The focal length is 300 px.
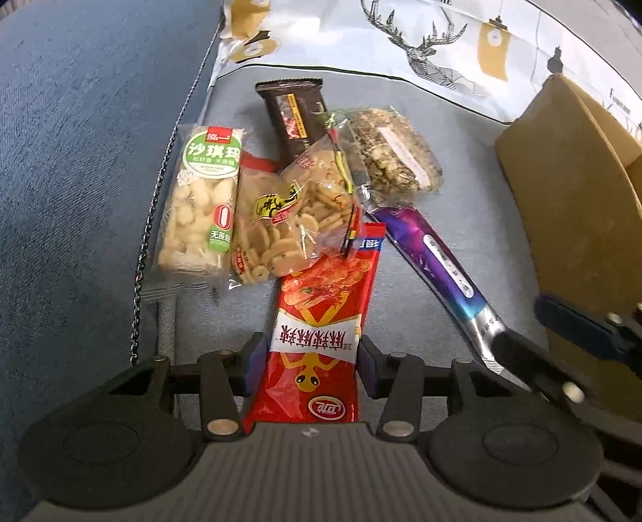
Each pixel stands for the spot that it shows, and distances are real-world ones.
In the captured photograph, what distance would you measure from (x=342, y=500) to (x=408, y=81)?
364 millimetres

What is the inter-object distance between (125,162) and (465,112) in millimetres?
359

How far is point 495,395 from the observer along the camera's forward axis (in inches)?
2.71

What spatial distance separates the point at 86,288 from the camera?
0.091 meters

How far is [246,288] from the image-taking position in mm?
184

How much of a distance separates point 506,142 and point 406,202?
18.6cm

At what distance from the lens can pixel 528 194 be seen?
0.236 meters

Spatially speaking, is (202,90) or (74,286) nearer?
(74,286)

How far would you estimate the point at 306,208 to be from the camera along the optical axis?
0.163m

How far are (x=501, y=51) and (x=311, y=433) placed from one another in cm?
59.4

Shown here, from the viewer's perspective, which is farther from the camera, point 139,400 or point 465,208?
point 465,208

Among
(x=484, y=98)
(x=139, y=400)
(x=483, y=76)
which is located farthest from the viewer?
(x=483, y=76)

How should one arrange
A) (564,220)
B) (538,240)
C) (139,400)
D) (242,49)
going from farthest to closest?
(242,49), (538,240), (564,220), (139,400)

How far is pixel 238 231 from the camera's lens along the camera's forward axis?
0.553 feet

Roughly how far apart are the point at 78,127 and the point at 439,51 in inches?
19.12

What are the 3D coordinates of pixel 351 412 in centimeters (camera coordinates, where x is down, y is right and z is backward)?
(7.0, 1.9, -13.3)

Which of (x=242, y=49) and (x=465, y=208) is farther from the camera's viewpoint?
(x=242, y=49)

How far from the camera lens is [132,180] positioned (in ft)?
0.419

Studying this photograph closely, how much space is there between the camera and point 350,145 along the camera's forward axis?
0.577 ft

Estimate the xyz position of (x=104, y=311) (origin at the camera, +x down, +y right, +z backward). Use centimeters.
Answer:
(1.8, -8.8, -10.4)

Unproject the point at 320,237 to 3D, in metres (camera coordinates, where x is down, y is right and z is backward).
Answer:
(-0.017, 0.004, -0.161)

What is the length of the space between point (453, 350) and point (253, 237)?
0.153 meters

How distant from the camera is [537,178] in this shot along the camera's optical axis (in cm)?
22.1
